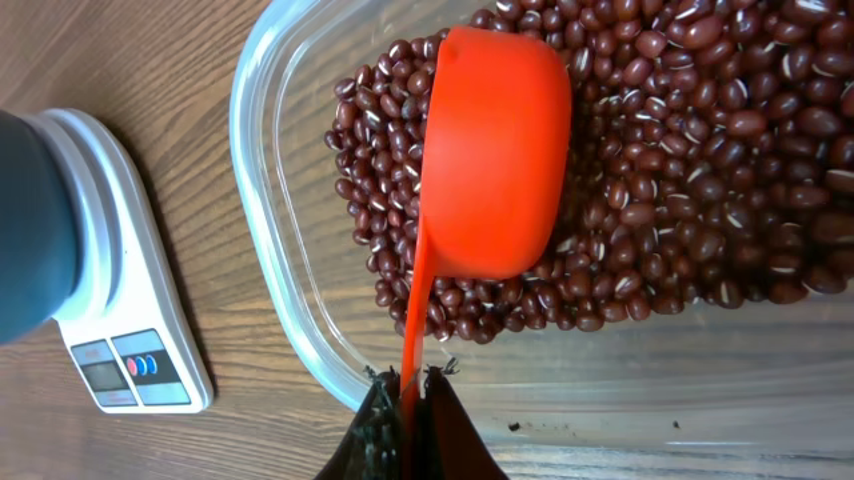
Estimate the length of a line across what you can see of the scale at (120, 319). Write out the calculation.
True span ≈ 21.5 cm
Edge pixels: (49, 109), (154, 413)
Apparent span = √((154 - 49)² + (413 - 109)²) = 322 px
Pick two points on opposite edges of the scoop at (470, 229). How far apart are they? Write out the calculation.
True span ≈ 3.0 cm
Edge pixels: (419, 223), (548, 240)
Apparent span = √((548 - 419)² + (240 - 223)²) = 130 px
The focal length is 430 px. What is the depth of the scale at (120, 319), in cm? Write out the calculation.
Distance = focal length · true span / apparent span = 430 · 21.5 / 322 = 28.7 cm
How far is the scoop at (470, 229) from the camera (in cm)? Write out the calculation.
Distance = focal length · true span / apparent span = 430 · 3.0 / 130 = 9.9 cm
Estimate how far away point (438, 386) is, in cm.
8.3
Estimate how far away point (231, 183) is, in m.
0.240
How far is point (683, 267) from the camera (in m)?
0.104
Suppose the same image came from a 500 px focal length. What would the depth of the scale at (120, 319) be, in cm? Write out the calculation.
Distance = focal length · true span / apparent span = 500 · 21.5 / 322 = 33.4 cm
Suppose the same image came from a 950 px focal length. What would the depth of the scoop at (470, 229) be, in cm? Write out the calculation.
Distance = focal length · true span / apparent span = 950 · 3.0 / 130 = 21.9 cm
